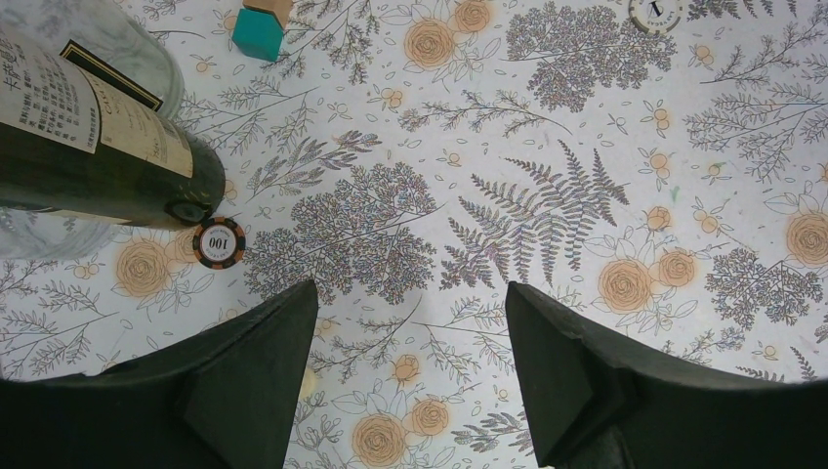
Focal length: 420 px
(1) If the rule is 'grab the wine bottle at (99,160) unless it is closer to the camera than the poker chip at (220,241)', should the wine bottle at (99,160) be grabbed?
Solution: no
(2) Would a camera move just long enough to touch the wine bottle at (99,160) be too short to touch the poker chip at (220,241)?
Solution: yes
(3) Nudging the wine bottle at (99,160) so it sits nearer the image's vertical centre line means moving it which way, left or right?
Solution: right
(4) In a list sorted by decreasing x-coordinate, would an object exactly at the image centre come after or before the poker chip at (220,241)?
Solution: before
